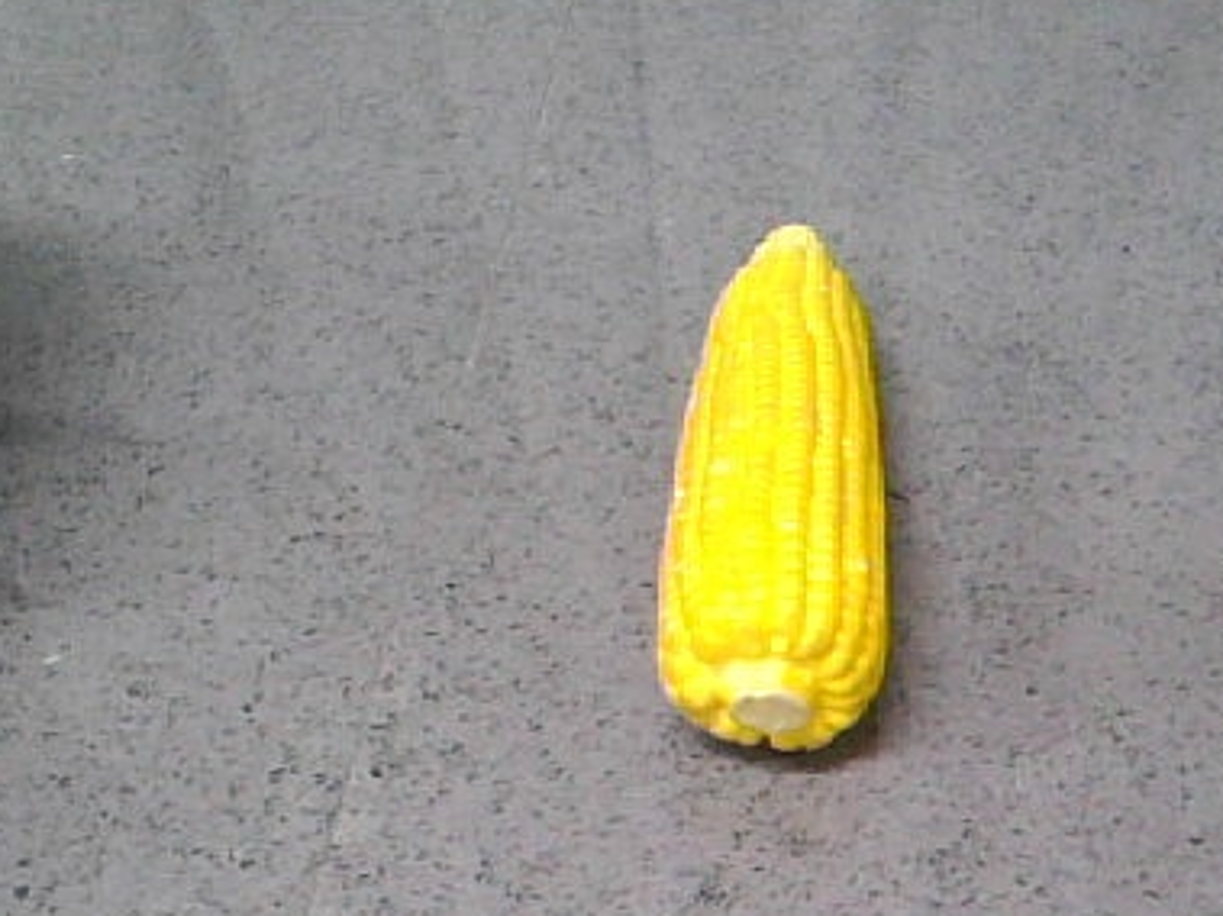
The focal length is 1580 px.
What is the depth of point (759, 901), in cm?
33.4
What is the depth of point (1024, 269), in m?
0.49
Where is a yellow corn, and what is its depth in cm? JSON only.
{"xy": [772, 646], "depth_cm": 33.2}
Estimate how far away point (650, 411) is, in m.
0.45
